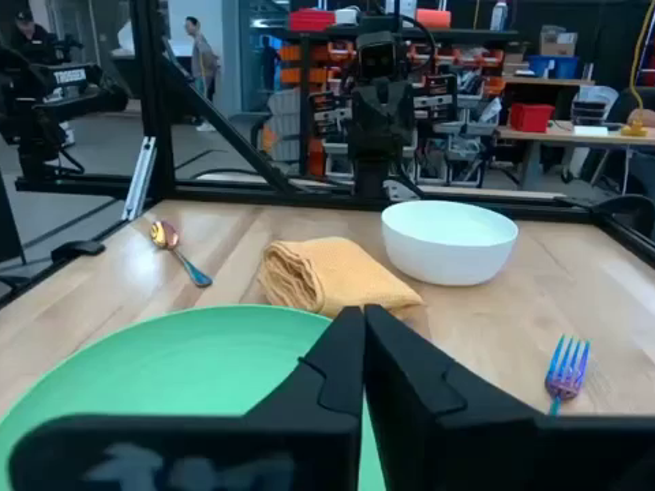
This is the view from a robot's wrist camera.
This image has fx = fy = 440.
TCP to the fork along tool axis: 19.3 centimetres
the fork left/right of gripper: Right
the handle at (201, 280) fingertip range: 40.9 centimetres
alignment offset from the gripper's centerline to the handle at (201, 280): Left: 14.3 centimetres and down: 15.3 centimetres
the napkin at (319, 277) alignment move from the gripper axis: Left: 1.0 centimetres and down: 10.5 centimetres
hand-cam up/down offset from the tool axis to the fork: Down: 16.1 centimetres
